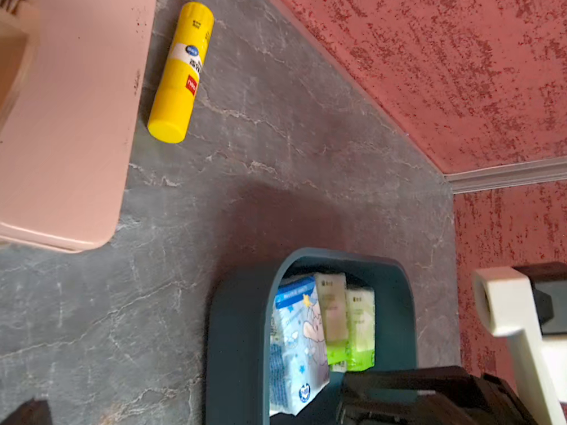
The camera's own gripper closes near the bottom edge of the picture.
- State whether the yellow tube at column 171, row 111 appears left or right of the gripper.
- Confirmed: left.
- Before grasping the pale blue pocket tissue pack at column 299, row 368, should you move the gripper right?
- yes
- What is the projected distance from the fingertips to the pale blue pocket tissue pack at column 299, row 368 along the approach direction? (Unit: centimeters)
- 10.9 centimeters.
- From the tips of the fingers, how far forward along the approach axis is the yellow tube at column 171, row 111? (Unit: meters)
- Roughly 0.178 meters.
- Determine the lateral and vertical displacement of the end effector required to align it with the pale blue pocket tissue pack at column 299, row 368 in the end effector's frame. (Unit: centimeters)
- The gripper should go 4.3 centimeters right and 11.1 centimeters down.
